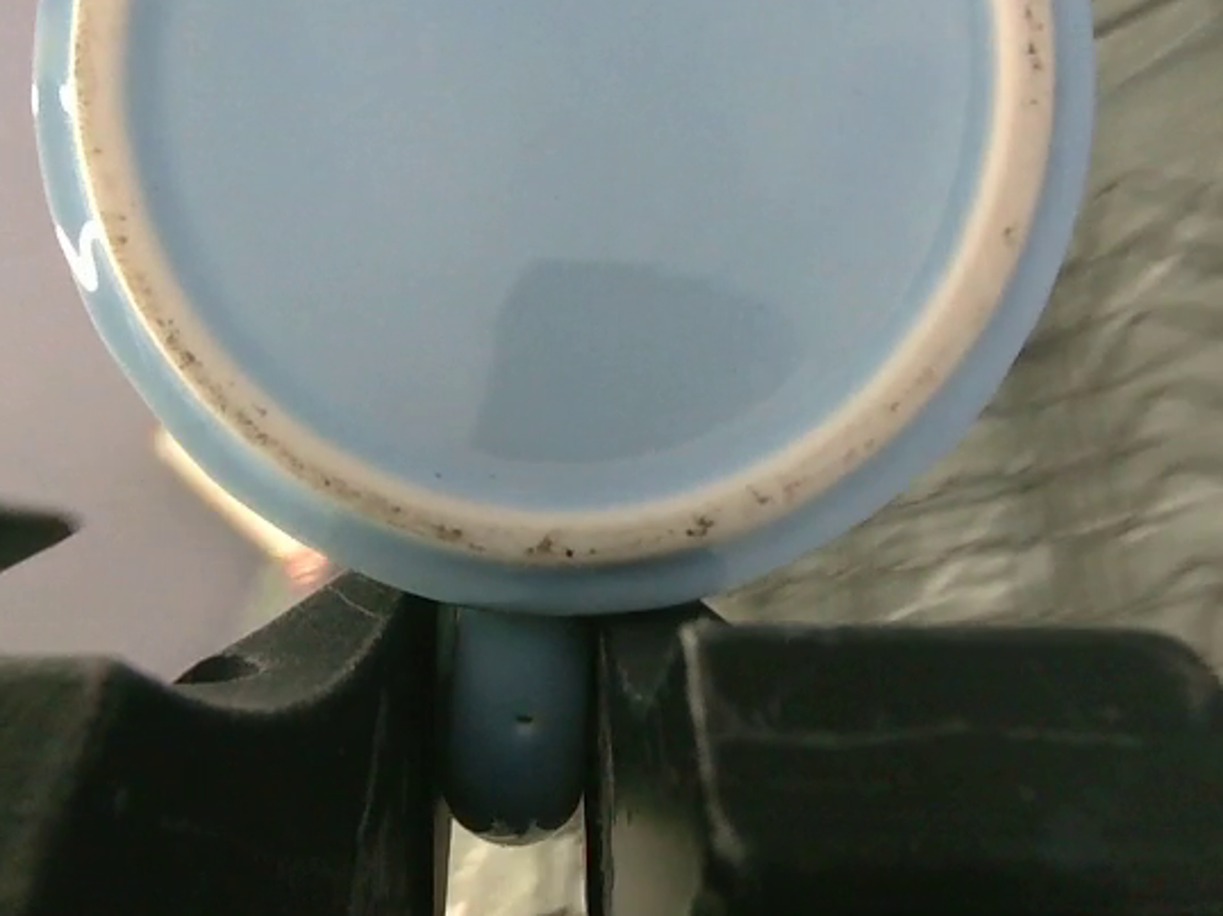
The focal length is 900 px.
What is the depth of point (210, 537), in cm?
92.7
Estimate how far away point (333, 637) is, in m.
0.077
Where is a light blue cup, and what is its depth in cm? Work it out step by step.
Location: (562, 230)
Edges: (107, 345), (1019, 345)
Span in pixels = 1019 - 107 = 912 px
Real span ~ 8.5 cm
Distance from the camera = focal length * real span / span in pixels = 900 * 8.5 / 912 = 8.4 cm
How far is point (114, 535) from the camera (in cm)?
88.1
